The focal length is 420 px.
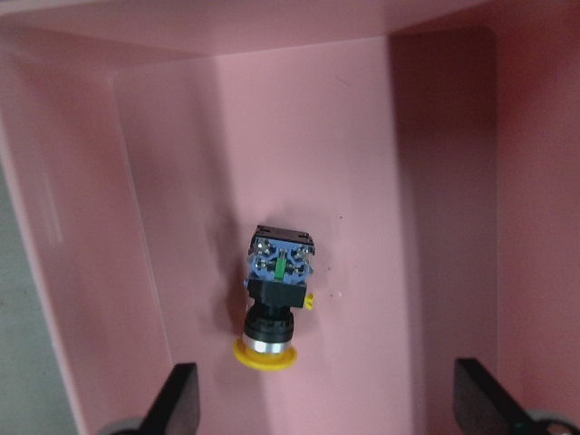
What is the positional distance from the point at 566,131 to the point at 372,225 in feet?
0.36

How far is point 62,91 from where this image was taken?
18.3 centimetres

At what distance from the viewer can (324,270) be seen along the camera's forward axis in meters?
0.27

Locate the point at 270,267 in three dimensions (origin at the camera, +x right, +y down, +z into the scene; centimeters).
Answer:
(-1.1, 2.7, 23.3)

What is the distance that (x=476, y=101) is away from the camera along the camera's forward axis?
24.6 centimetres

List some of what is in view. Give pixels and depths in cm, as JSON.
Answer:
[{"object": "button", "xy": [276, 299], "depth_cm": 23.4}, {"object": "pink bin", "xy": [91, 227], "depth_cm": 19.2}]

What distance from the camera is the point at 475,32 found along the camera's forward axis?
0.24 m

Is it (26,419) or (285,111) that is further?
(26,419)

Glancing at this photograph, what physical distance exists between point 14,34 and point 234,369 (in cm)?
21.6

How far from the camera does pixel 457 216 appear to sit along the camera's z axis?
10.30 inches

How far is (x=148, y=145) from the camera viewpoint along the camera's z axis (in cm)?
23.8

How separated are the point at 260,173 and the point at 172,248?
70 millimetres

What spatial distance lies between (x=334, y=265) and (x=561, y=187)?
129 millimetres

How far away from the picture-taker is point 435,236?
264 millimetres

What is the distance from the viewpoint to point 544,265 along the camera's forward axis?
0.23 metres

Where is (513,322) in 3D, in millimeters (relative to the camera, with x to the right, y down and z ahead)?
(140, 65, 265)

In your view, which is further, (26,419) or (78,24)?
(26,419)

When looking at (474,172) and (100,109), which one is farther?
(474,172)
